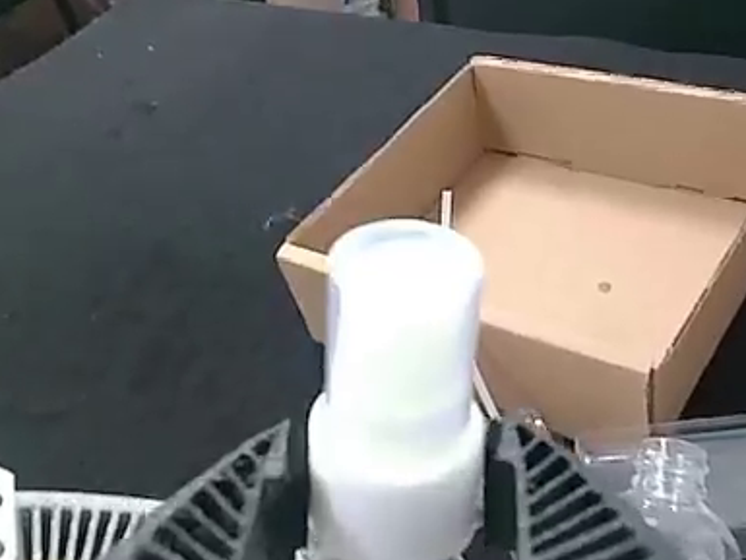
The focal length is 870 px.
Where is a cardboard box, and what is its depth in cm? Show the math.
Position in the image: (622, 204)
Edge pixels: (377, 152), (744, 293)
Apparent size = √((744 - 377)² + (293 - 152)²) = 393 px
Real size ≈ 15.6 cm
Distance = focal length × real size / apparent size = 870 × 15.6 / 393 = 34.5 cm
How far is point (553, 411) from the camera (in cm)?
29.2
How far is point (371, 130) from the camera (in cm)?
46.0
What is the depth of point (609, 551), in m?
0.10
